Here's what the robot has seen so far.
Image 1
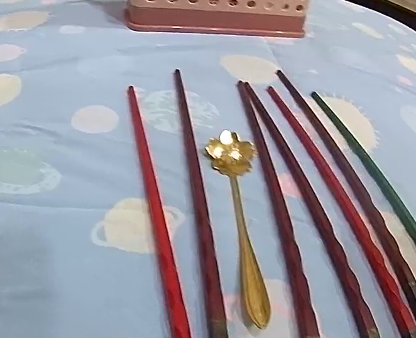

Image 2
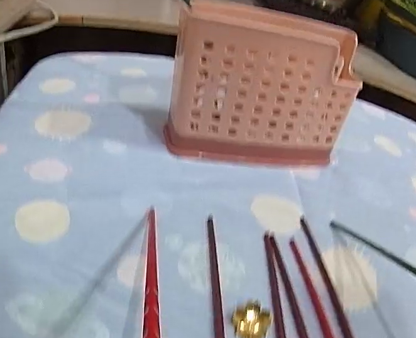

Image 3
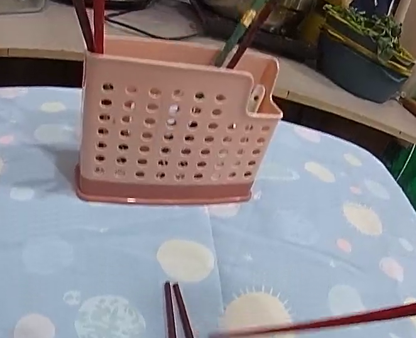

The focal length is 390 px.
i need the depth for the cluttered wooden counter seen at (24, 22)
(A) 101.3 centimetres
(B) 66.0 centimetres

(B) 66.0 centimetres

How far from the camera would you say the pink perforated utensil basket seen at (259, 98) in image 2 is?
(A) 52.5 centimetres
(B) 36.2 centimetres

(B) 36.2 centimetres

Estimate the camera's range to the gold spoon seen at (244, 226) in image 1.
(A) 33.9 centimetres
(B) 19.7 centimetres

(B) 19.7 centimetres

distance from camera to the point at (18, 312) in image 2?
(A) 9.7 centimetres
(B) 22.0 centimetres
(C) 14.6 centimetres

(B) 22.0 centimetres

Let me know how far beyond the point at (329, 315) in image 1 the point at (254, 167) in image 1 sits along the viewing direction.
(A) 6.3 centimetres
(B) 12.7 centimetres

(A) 6.3 centimetres

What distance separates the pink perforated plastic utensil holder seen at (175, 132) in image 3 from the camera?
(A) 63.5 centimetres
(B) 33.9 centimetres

(B) 33.9 centimetres

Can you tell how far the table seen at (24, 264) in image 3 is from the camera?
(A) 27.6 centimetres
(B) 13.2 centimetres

(A) 27.6 centimetres

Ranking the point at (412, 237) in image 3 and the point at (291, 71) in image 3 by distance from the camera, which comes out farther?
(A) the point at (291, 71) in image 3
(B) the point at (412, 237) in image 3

(A) the point at (291, 71) in image 3

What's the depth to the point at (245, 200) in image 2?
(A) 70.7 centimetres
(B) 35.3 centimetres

(B) 35.3 centimetres

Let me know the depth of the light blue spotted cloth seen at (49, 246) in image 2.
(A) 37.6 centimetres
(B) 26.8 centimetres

(B) 26.8 centimetres

